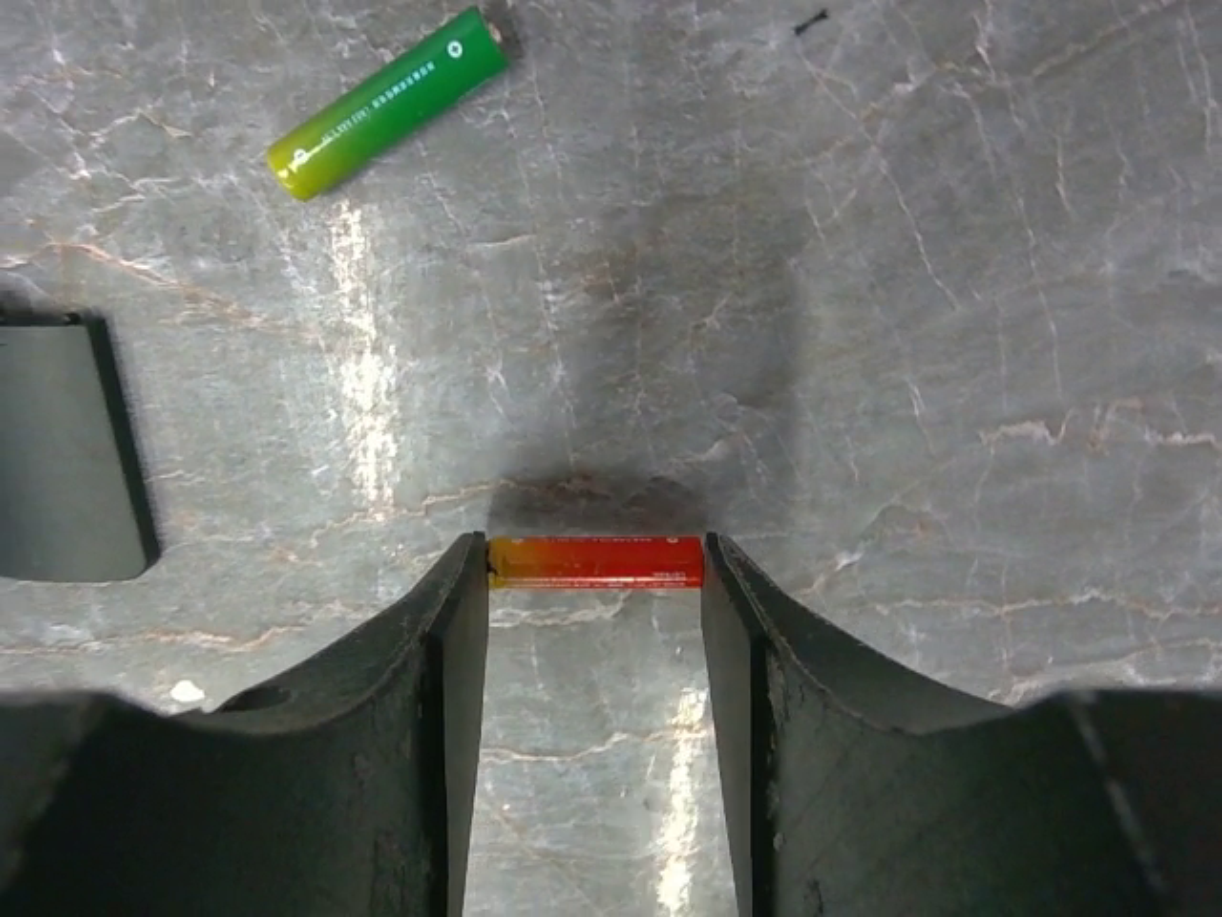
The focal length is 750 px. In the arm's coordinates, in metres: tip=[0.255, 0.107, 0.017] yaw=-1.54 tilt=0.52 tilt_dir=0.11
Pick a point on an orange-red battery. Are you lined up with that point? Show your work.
Orange-red battery: pixel (520, 562)
Going straight down, the gripper lands at: (596, 551)
Error right in the image ≈ -0.015 m
Error up in the image ≈ 0.001 m
Image right, in the arm's axes = (cos(yaw), sin(yaw)) = (cos(-1.54), sin(-1.54)) = (0.031, -1.000)
Image up, in the arm's axes = (-sin(yaw), cos(yaw)) = (1.000, 0.031)
Move = error right × image right + error up × image up = -0.015 × (0.031, -1.000) + 0.001 × (1.000, 0.031) = (0.001, 0.015) m
New position = tip + move = (0.255, 0.107) + (0.001, 0.015) = (0.256, 0.122) m
Distance to move = √(0.001² + 0.015²) = 0.015 m
Lined up (within 0.02 m)? 0.015 < 0.02, so yes
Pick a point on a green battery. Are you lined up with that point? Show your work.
Green battery: pixel (461, 56)
Going straight down, the gripper lands at: (596, 551)
Error right in the image ≈ -0.020 m
Error up in the image ≈ 0.089 m
Image right, in the arm's axes = (cos(yaw), sin(yaw)) = (cos(-1.54), sin(-1.54)) = (0.031, -1.000)
Image up, in the arm's axes = (-sin(yaw), cos(yaw)) = (1.000, 0.031)
Move = error right × image right + error up × image up = -0.020 × (0.031, -1.000) + 0.089 × (1.000, 0.031) = (0.088, 0.023) m
New position = tip + move = (0.255, 0.107) + (0.088, 0.023) = (0.343, 0.130) m
Distance to move = √(0.088² + 0.023²) = 0.091 m
Lined up (within 0.02 m)? 0.091 ≥ 0.02, so no
